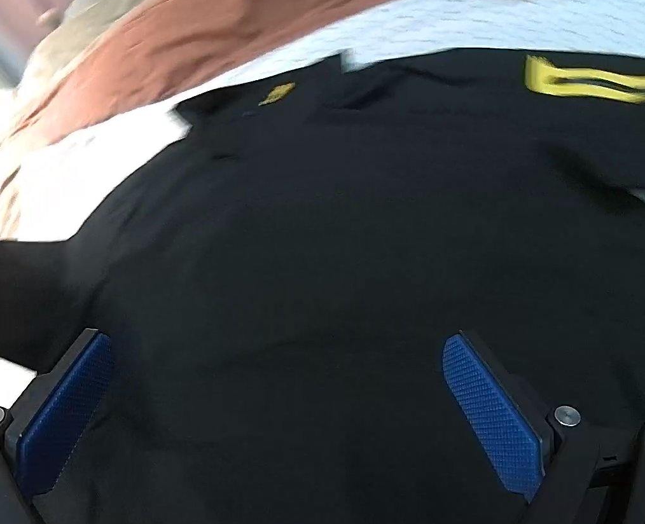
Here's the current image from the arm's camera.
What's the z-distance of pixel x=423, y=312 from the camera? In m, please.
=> 0.25 m
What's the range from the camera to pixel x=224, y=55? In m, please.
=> 0.61 m
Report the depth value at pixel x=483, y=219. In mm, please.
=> 275 mm
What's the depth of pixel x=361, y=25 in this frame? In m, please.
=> 0.55 m
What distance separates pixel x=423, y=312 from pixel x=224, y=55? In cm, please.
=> 58 cm
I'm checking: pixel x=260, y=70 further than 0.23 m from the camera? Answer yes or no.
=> Yes
